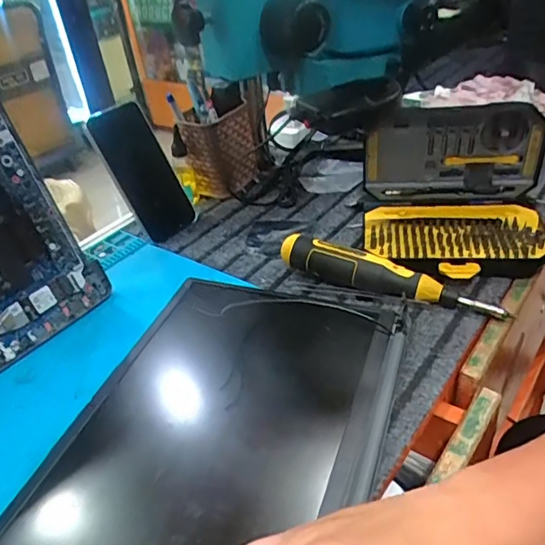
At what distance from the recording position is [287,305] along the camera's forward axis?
508 millimetres

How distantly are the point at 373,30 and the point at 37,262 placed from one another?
0.409 m

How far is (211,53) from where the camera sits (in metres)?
0.494

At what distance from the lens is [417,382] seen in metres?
0.432

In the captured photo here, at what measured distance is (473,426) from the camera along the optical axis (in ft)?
1.294

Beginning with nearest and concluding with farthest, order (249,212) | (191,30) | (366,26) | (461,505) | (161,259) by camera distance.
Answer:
(461,505)
(191,30)
(366,26)
(161,259)
(249,212)

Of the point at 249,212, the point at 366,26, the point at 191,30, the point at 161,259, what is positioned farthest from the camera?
the point at 249,212

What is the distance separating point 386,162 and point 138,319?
31.8cm

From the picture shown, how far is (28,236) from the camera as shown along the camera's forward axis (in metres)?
0.498

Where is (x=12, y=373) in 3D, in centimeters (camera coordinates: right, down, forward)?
(-24.1, 9.3, 48.6)

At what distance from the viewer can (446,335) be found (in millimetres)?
470

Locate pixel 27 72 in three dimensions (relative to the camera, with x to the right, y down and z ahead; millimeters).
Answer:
(-1190, -971, 2553)

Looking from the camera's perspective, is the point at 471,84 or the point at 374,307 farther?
the point at 471,84

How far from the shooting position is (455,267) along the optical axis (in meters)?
0.513

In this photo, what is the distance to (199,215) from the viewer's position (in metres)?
0.683

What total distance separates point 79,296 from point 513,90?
62.9cm

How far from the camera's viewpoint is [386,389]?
1.391 feet

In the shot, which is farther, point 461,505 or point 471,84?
point 471,84

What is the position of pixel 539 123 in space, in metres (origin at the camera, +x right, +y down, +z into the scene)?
(0.272, -0.152, 0.536)

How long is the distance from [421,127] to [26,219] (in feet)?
1.347

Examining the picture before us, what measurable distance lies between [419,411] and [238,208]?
37.8 centimetres

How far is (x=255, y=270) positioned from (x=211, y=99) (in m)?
0.258

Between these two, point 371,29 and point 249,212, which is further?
point 249,212
